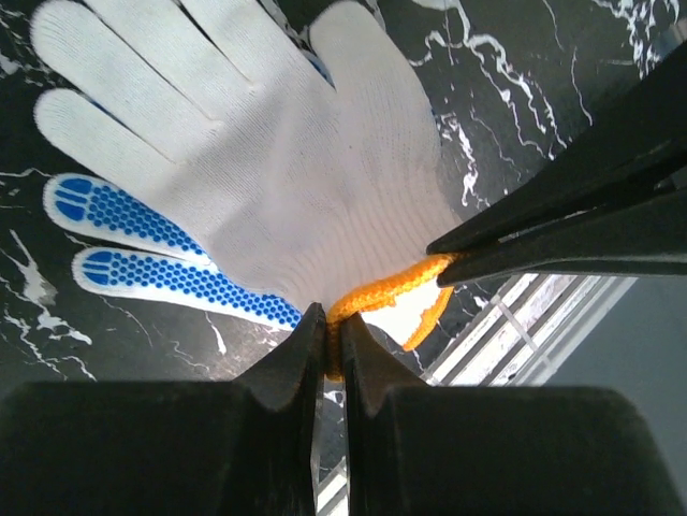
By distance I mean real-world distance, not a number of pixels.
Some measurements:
How far off is pixel 151,292 from pixel 582,321? Round it. Tell me briefly. -> Around 32 centimetres.
Between pixel 557,291 and pixel 499,154, which is at greater depth? Answer in a sentence. -> The more distant is pixel 557,291.
Which has the lower depth value, pixel 254,320 or pixel 582,321? Answer in a sentence. -> Pixel 254,320 is closest.
Camera distance of pixel 531,88? Round it. Tell me briefly. -> About 27 centimetres from the camera.
Along the viewing direction, how far away is pixel 125,42? Round it. Tell me briefly. -> 18 centimetres.
